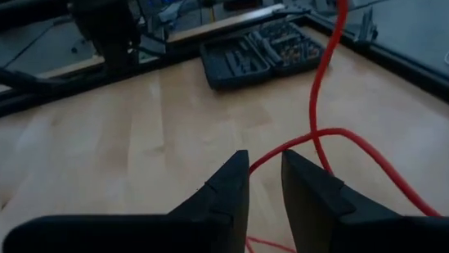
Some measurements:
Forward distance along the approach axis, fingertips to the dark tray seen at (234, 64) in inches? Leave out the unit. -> 12.9
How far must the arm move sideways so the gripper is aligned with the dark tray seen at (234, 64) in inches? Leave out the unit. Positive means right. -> -0.7
